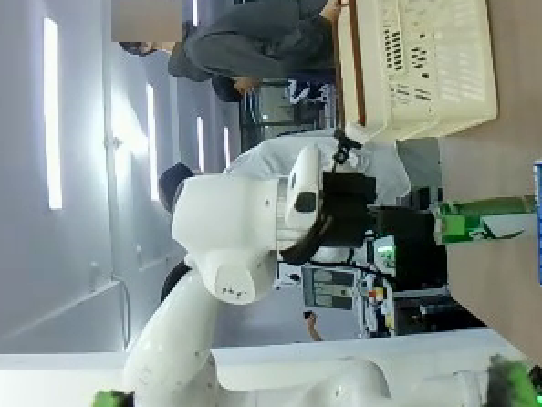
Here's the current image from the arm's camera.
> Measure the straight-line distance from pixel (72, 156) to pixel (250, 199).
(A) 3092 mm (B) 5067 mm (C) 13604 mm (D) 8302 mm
A
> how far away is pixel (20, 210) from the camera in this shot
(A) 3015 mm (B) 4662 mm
A
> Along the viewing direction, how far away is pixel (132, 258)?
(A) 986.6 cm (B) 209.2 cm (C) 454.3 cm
C
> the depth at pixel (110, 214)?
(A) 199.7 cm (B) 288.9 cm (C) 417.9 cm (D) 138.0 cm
C
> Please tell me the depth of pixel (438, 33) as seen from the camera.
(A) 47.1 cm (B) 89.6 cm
B
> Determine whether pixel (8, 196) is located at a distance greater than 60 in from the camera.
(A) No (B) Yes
B
